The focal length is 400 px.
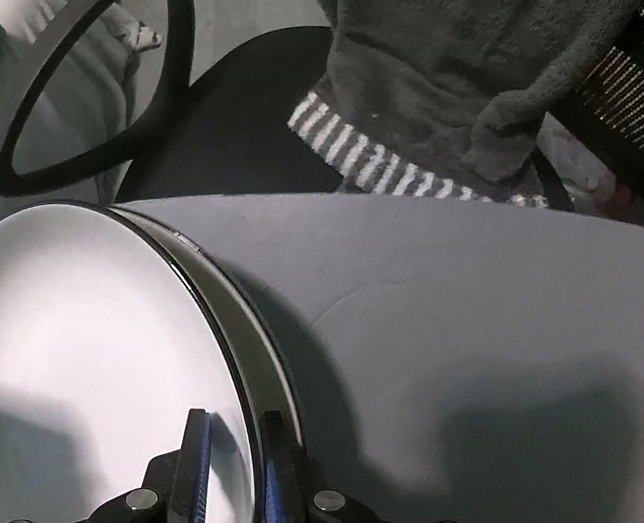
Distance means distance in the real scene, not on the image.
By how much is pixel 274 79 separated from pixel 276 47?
1.63 inches

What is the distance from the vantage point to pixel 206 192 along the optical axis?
37.0 centimetres

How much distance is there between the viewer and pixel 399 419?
4.90 inches

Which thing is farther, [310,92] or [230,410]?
[310,92]

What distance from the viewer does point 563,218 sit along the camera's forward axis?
0.400ft

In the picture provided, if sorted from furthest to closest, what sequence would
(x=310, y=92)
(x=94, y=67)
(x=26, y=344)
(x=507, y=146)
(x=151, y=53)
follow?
(x=151, y=53) → (x=94, y=67) → (x=310, y=92) → (x=507, y=146) → (x=26, y=344)

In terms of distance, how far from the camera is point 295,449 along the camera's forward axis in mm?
91

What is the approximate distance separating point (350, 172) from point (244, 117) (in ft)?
0.393

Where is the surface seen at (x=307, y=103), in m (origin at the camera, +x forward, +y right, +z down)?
(0.357, -0.008, -0.149)

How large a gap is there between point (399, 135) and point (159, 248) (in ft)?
0.930

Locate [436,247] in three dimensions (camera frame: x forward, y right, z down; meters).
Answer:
(0.128, 0.038, -0.005)

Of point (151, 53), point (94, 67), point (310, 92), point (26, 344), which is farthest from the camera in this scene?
point (151, 53)

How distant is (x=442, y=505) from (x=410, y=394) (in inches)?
1.74

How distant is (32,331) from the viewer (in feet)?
0.421

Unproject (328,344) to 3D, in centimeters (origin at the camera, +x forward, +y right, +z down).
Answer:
(13.1, 0.3, 2.7)

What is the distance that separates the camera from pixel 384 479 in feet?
0.404

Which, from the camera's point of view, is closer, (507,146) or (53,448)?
(53,448)

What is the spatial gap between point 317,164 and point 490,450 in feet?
0.945

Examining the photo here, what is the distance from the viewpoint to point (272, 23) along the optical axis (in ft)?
2.911

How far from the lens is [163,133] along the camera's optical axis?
1.272 feet

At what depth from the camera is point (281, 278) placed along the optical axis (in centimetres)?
13.5

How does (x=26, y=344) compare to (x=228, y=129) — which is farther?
(x=228, y=129)

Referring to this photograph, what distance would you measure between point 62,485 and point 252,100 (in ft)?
1.180
